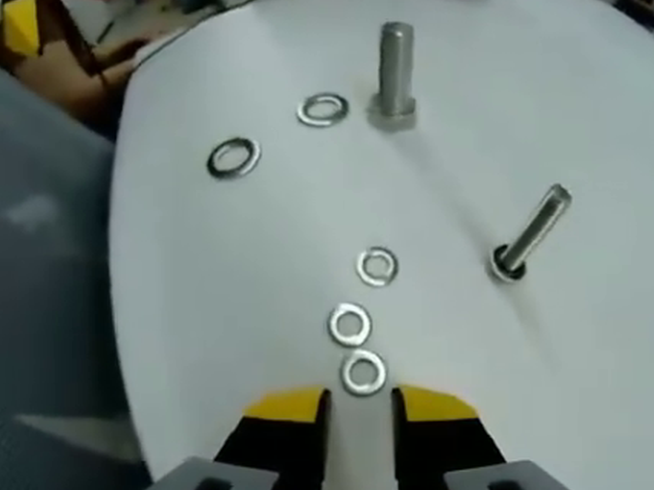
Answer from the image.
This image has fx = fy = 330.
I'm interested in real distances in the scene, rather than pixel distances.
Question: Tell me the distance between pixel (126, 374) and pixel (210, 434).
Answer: Somewhere around 5.7cm.

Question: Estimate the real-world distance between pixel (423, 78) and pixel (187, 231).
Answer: Around 20.3cm, point to point.

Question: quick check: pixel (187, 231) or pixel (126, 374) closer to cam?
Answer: It's pixel (126, 374).

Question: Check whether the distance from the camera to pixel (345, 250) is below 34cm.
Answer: Yes.

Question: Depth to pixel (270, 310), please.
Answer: The camera is 14.5cm from pixel (270, 310).

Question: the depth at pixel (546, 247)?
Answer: The depth is 14.4cm.

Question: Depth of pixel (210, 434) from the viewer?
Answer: Roughly 11.9cm from the viewpoint.

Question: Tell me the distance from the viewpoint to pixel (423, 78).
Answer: It's roughly 22.4cm from the lens.

